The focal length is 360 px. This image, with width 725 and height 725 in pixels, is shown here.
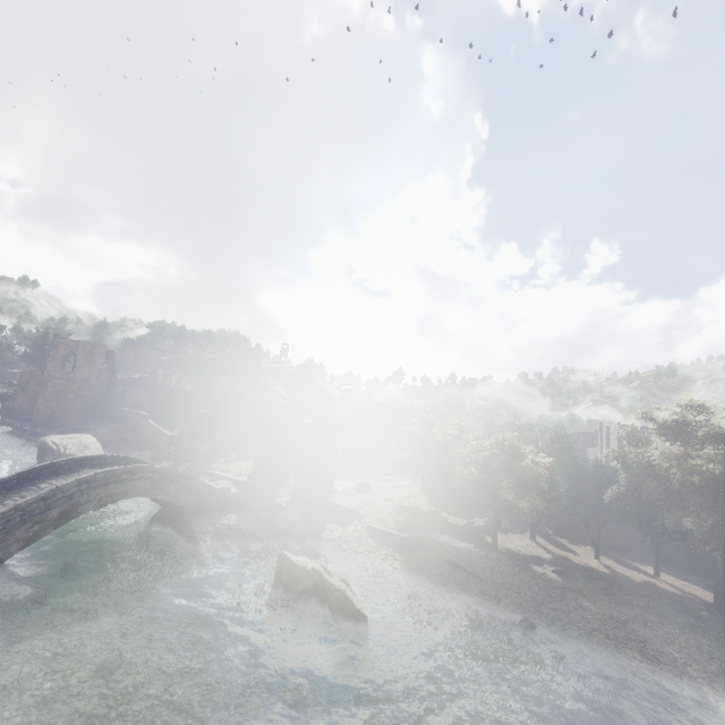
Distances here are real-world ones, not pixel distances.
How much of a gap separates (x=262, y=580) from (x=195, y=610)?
3457 millimetres

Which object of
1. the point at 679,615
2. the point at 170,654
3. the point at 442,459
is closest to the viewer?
the point at 170,654

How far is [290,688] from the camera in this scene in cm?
1258

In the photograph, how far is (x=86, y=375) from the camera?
4728cm

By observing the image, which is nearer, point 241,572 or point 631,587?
point 241,572

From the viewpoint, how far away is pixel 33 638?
490 inches

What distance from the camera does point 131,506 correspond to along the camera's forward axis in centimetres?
2797

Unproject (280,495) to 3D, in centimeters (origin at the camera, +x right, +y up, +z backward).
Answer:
(-697, -1130, -3077)

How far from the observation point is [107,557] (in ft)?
63.7

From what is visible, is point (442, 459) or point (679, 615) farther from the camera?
point (442, 459)

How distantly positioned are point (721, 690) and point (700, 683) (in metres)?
0.69

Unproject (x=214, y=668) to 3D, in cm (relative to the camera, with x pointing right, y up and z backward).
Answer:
(-524, -1086, -1284)

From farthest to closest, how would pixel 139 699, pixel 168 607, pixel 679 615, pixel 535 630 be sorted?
pixel 679 615, pixel 535 630, pixel 168 607, pixel 139 699

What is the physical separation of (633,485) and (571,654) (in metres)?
12.3

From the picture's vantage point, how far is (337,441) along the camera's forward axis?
1264 inches

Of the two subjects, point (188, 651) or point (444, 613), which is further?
point (444, 613)

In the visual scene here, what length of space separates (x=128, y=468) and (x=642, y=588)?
31557 mm

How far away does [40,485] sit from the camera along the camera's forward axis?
1758cm

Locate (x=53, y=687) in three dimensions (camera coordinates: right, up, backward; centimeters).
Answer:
(-922, -969, -1083)

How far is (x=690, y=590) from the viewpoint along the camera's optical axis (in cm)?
2480

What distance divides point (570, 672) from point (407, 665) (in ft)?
23.4

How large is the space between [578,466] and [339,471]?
2443 cm

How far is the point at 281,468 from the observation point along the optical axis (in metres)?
34.2
